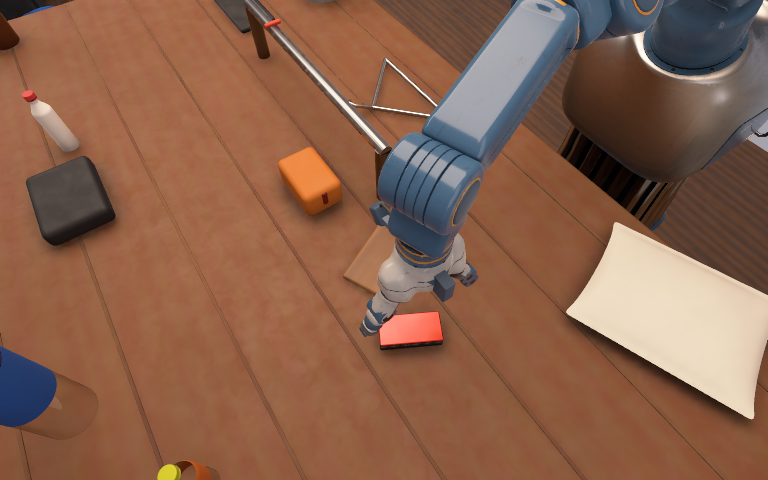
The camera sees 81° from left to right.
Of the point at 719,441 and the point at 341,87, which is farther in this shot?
the point at 341,87

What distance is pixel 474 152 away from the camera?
37.0cm

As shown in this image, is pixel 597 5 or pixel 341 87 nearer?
pixel 597 5

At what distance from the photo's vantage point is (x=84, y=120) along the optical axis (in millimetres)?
1010

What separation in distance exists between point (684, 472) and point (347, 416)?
472 mm

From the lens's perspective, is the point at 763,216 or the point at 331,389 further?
the point at 763,216

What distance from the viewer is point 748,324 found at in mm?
688

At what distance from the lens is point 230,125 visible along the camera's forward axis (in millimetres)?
995

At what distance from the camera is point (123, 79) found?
42.74 inches

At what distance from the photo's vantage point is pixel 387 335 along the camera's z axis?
70.4 cm

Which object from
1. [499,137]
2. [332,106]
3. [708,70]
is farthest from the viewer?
[332,106]

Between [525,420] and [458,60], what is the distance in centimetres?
232.3

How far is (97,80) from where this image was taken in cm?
108.5

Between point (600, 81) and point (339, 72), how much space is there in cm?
58.2

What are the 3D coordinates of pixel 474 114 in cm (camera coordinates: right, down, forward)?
(7.6, -10.5, 37.6)

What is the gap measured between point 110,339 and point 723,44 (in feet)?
3.58

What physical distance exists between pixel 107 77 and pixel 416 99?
0.75 metres

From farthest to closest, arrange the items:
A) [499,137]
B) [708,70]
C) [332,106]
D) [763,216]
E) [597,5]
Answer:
[763,216]
[332,106]
[708,70]
[597,5]
[499,137]

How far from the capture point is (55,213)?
820 mm

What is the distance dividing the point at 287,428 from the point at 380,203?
0.37 metres

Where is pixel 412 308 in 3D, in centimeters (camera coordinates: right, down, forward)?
(4.8, 11.5, 75.4)

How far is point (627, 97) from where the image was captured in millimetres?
881

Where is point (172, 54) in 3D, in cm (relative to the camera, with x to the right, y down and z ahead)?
(-53.4, -46.9, 113.6)
